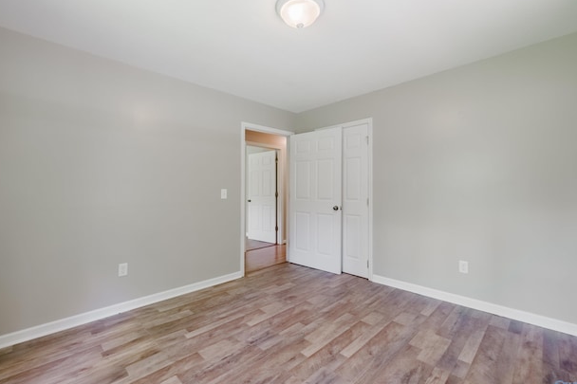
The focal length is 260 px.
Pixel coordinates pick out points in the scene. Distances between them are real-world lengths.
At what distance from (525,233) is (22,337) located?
4233mm

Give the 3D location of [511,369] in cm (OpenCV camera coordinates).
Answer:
(146, 116, 167)

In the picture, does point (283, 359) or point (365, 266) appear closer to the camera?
point (283, 359)

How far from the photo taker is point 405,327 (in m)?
2.17

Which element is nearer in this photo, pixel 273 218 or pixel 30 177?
pixel 30 177

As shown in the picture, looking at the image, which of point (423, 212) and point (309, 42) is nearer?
point (309, 42)

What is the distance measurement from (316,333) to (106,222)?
214cm

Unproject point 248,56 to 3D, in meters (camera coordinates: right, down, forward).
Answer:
(-0.38, -1.27, 2.39)

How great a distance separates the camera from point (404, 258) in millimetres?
2985

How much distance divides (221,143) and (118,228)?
1.46m

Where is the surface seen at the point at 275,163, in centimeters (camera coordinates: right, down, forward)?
(-28, -62, 554)

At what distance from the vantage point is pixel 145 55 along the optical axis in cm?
237

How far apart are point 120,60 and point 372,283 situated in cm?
364

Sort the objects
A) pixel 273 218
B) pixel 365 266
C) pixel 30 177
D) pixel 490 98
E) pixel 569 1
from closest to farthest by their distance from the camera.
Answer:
pixel 569 1 < pixel 30 177 < pixel 490 98 < pixel 365 266 < pixel 273 218

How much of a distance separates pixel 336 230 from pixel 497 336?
75.2 inches

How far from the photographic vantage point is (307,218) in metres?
3.89

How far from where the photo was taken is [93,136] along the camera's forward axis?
2320mm

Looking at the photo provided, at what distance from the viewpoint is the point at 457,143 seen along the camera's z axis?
102 inches

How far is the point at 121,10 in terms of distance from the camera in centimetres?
179

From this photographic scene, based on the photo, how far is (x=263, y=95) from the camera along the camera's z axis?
3.37 metres

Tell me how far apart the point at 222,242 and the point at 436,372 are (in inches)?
96.7

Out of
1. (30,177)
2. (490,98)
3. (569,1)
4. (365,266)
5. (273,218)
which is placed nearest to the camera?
(569,1)

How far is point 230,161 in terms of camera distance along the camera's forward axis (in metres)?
3.30
